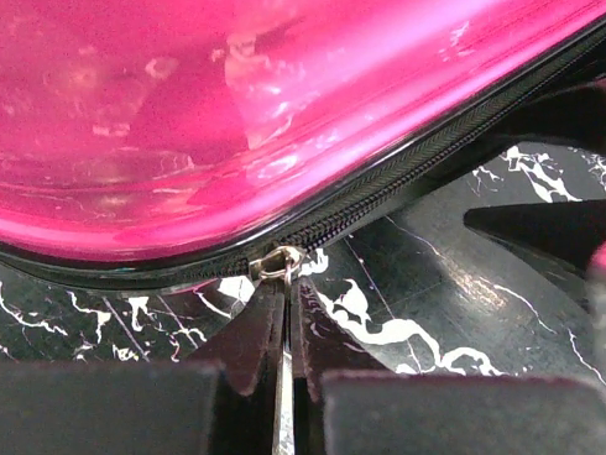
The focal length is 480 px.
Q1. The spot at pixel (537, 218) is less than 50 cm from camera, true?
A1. yes

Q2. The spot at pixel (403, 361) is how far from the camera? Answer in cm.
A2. 8 cm

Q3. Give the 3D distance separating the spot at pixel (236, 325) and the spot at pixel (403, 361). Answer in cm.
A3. 4 cm

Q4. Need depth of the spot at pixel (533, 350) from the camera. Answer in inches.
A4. 11 in

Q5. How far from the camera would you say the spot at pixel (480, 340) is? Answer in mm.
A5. 266 mm

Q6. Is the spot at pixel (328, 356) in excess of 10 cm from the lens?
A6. no

